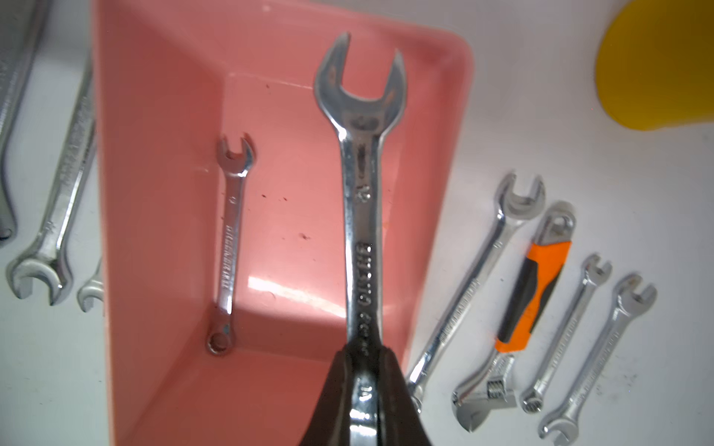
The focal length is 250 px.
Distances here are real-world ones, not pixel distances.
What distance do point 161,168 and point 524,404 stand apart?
0.359 m

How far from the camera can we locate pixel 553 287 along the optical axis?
0.703ft

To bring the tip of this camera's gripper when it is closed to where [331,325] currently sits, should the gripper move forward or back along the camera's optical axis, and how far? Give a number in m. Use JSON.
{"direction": "forward", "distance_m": 0.127}

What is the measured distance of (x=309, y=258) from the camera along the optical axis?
210 millimetres

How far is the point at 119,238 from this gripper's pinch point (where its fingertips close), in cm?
13.3

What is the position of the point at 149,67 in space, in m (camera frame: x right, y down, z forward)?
(-0.104, -0.073, 0.125)

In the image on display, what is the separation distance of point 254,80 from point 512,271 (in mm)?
256

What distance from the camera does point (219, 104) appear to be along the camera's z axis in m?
0.180

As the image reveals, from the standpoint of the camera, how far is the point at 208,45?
0.508ft

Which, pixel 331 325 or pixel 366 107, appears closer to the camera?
pixel 366 107

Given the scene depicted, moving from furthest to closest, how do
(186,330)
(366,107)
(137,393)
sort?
(186,330), (137,393), (366,107)

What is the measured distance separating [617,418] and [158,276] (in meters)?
0.433

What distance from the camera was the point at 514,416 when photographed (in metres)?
0.252

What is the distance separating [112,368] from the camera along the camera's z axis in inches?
5.29

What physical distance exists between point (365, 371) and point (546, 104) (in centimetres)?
22.6

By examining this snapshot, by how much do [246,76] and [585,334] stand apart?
36.1 cm

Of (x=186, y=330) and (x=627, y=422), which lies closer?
(x=186, y=330)

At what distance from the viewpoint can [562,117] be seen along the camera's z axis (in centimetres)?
19.7

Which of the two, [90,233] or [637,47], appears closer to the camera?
[637,47]

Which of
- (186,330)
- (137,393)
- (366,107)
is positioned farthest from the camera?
(186,330)

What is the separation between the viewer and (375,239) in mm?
83

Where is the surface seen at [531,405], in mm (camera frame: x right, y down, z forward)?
(175, 171, 249)

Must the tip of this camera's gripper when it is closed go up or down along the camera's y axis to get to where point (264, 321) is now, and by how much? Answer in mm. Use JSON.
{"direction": "down", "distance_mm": 30}

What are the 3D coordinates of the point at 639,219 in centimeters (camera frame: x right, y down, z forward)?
(24.6, -0.2, 21.6)

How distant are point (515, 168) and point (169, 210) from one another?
0.252 meters

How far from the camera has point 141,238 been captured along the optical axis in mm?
139

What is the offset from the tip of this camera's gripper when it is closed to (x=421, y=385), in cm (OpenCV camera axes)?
(6.2, 9.5, 14.3)
